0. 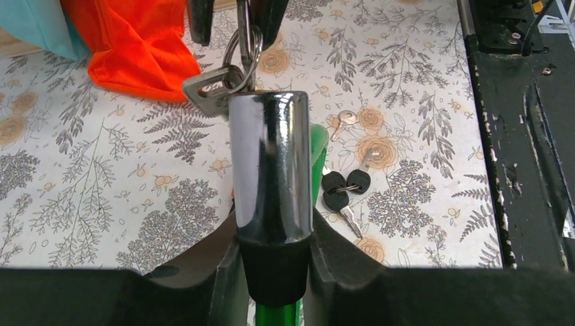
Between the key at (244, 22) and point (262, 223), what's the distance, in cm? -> 5.3 centimeters.
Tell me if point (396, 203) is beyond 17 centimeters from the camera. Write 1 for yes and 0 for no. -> 1
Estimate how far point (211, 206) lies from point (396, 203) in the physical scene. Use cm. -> 17.8 centimeters.
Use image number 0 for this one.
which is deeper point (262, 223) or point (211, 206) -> Point (211, 206).
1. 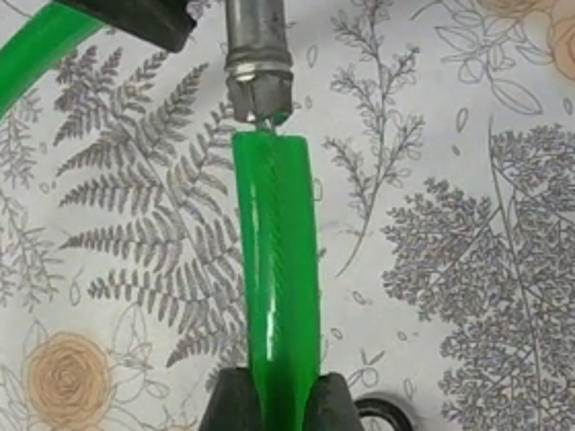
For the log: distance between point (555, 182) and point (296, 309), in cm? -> 20.1 centimeters.
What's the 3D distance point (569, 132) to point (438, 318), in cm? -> 8.1 centimeters.
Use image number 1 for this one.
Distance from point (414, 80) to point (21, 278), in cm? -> 17.9 centimeters.
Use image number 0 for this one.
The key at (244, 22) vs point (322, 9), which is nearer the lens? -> The key at (244, 22).
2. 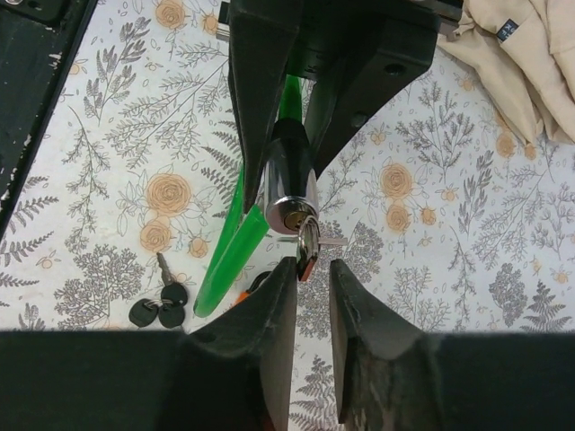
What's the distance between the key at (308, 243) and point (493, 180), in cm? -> 39.7 centimeters.
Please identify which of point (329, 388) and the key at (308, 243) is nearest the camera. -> The key at (308, 243).
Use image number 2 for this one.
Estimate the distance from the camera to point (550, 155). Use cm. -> 47.7 centimeters.
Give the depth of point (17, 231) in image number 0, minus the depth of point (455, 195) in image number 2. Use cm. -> -11.5 centimeters.
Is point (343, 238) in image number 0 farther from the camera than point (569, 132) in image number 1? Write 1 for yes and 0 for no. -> 0
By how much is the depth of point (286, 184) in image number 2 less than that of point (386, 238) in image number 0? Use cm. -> 16.4 centimeters.
